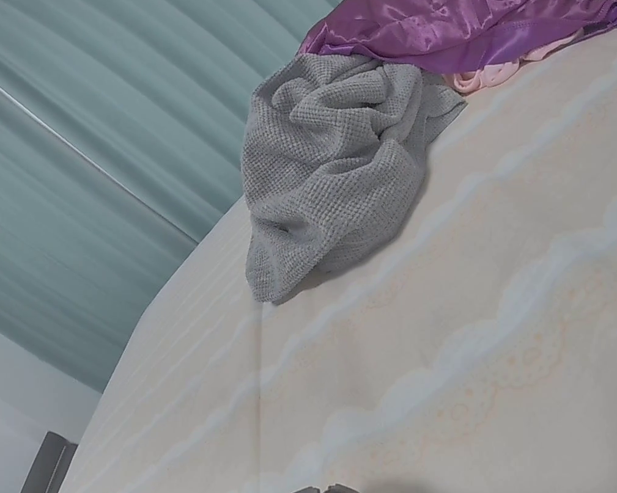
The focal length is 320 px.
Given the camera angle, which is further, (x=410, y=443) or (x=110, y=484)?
(x=110, y=484)

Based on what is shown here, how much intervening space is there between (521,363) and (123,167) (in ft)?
5.567

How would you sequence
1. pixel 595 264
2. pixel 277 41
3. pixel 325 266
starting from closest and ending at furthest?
pixel 595 264
pixel 325 266
pixel 277 41

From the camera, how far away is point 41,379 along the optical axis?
1.764 m

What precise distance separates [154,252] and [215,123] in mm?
739

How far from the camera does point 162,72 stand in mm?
1264

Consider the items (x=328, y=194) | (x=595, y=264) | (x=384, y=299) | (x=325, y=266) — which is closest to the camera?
(x=595, y=264)

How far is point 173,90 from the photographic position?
1.305 metres

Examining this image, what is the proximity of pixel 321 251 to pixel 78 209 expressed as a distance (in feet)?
5.861

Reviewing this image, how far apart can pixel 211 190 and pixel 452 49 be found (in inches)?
54.91

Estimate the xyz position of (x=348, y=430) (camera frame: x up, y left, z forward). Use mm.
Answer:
(-71, -16, 109)

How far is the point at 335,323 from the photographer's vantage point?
0.553 feet

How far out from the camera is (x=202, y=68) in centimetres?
127.8

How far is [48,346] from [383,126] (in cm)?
263.1

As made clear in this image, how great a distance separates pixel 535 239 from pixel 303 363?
0.127 m

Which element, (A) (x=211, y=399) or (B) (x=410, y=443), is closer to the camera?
(B) (x=410, y=443)

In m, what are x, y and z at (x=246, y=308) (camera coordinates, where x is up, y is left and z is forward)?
(-0.057, 0.059, 0.294)

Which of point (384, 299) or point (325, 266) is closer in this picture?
point (384, 299)

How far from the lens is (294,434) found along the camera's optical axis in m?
0.129

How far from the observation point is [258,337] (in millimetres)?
230

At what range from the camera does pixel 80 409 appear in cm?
182.5

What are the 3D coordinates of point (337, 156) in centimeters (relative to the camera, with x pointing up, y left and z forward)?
(5.6, -1.8, 20.1)

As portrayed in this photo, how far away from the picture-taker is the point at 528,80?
0.680 ft
